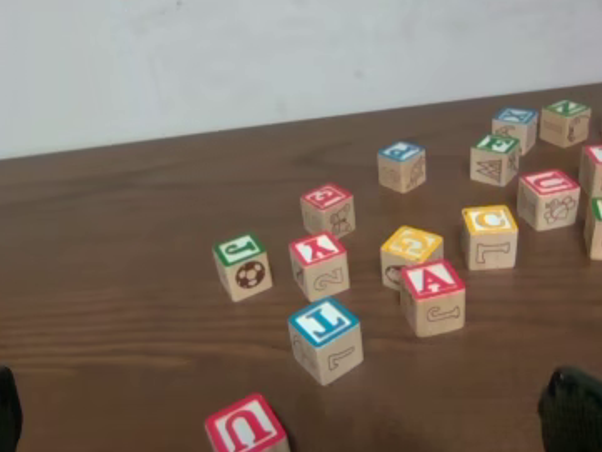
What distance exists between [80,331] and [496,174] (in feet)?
1.101

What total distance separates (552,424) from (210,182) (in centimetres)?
45.0

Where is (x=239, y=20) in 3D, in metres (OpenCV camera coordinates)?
(-0.065, -0.216, 0.559)

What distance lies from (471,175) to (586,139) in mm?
116

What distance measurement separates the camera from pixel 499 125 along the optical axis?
48.0cm

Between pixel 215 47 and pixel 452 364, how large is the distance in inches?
16.51

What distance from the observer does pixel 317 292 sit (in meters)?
0.356

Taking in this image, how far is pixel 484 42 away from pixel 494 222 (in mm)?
295

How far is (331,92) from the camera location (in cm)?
60.1

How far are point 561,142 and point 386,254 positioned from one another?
0.239m

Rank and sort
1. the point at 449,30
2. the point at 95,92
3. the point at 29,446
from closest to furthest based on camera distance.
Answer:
the point at 29,446 < the point at 449,30 < the point at 95,92

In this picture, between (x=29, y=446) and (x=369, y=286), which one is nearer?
(x=29, y=446)

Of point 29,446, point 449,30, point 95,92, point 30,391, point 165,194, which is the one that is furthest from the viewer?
point 95,92

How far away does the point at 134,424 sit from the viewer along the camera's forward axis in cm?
29.6

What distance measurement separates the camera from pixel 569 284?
344 millimetres

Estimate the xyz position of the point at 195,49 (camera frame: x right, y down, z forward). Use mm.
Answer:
(-114, -191, 574)

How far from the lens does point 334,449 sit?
0.885 ft

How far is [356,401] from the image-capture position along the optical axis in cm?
29.1

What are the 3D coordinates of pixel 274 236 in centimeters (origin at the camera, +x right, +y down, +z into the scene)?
(-2.2, 0.8, 42.9)

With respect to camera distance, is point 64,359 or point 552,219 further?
point 552,219

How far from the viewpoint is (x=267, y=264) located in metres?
0.367

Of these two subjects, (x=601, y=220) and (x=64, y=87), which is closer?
(x=601, y=220)

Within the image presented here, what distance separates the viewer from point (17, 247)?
1.533ft
